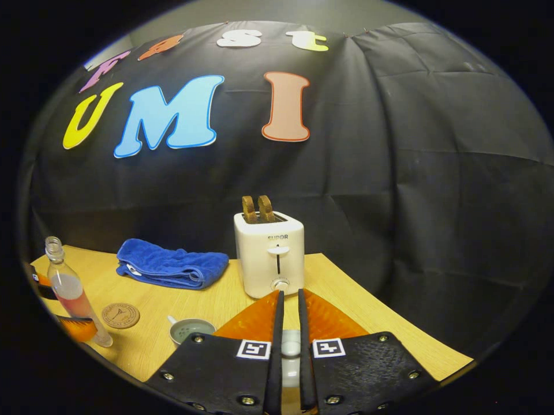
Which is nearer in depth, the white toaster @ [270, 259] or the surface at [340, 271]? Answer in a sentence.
Of the white toaster @ [270, 259] and the surface at [340, 271], the shallower in depth is the white toaster @ [270, 259].

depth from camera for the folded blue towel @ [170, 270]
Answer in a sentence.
Measured from the camera, the folded blue towel @ [170, 270] is 14.8 inches away.

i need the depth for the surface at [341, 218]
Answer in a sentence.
The distance from the camera to the surface at [341, 218] is 23.2 inches.

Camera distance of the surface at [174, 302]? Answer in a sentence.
From the viewpoint of this photo, the surface at [174, 302] is 11.2 inches away.

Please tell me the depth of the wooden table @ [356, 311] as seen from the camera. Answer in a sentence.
Measured from the camera, the wooden table @ [356, 311] is 10.1 inches away.

